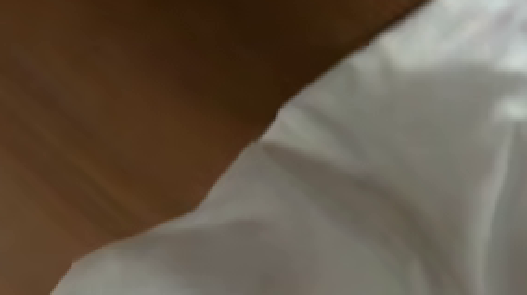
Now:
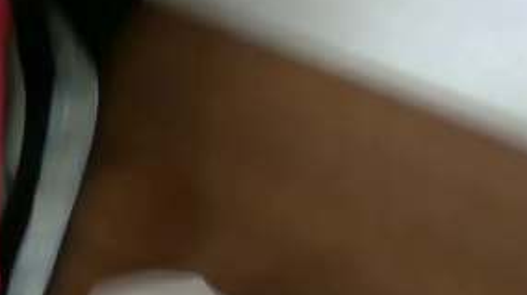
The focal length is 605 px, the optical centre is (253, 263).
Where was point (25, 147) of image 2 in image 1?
out of view
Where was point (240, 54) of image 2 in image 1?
out of view
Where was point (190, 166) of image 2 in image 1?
out of view
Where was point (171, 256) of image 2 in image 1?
out of view
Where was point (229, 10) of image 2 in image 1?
out of view
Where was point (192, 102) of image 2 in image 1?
out of view
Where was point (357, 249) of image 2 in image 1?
out of view
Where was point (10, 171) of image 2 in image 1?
out of view
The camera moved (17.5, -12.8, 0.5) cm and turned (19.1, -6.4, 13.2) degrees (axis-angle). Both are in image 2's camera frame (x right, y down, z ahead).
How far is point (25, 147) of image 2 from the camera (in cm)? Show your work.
Same point in image 1: out of view, so can't triangulate
Depth ≈ 28.0 cm
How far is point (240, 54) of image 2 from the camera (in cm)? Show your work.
Same point in image 1: out of view, so can't triangulate
Depth ≈ 35.1 cm
